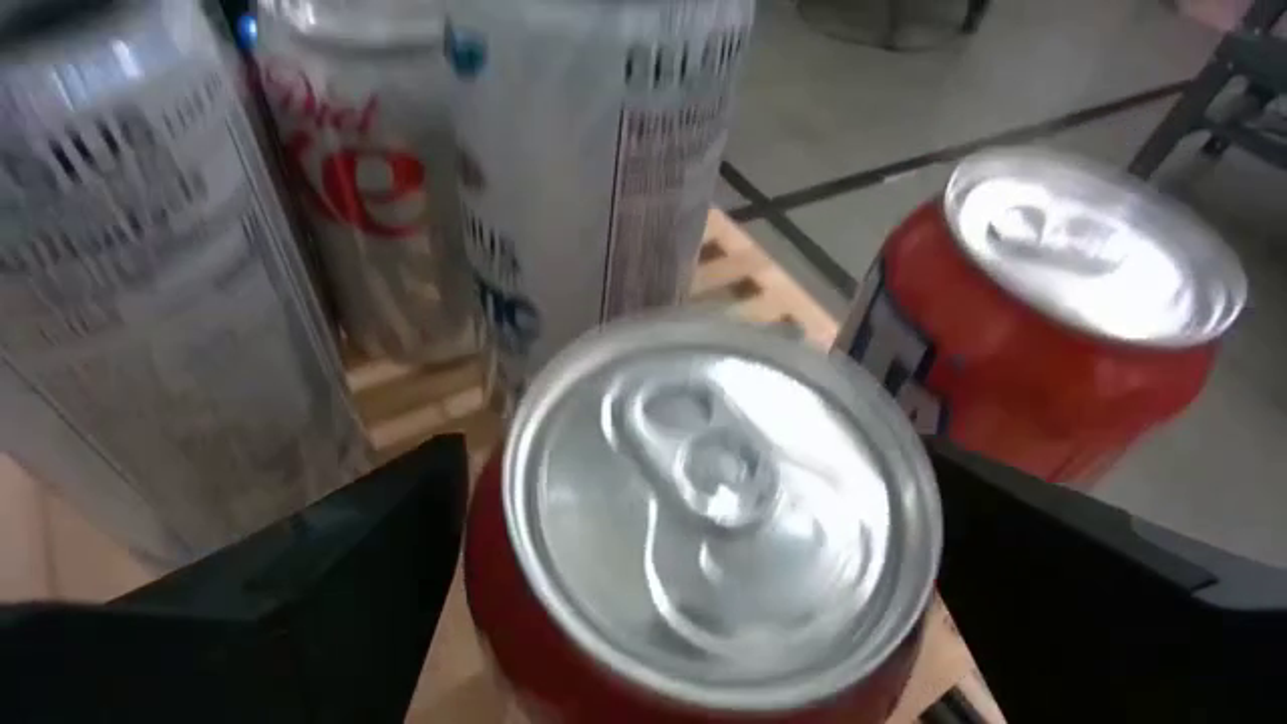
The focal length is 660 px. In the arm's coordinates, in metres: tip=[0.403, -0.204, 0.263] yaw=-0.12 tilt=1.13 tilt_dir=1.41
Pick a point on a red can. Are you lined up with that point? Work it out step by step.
Red can: at (718, 483)
Going straight down, the gripper lands at: (702, 467)
Offset right in the picture ≈ -0.004 m
Offset up in the picture ≈ -0.021 m
Picture right, in the arm's axes = (cos(yaw), sin(yaw)) = (cos(-0.12), sin(-0.12)) = (0.993, -0.120)
Picture up, in the arm's axes = (-sin(yaw), cos(yaw)) = (0.120, 0.993)
Move = offset right * picture right + offset up * picture up = -0.004 * (0.993, -0.120) + (-0.021) * (0.120, 0.993) = (-0.006, -0.020) m
Goal = tip + move = (0.403, -0.204) + (-0.006, -0.020) = (0.397, -0.224) m
Distance to move = sqrt((-0.006)^2 + (-0.020)^2) = 0.021 m
Lined up (within 0.02 m)? 0.021 >= 0.02, so no
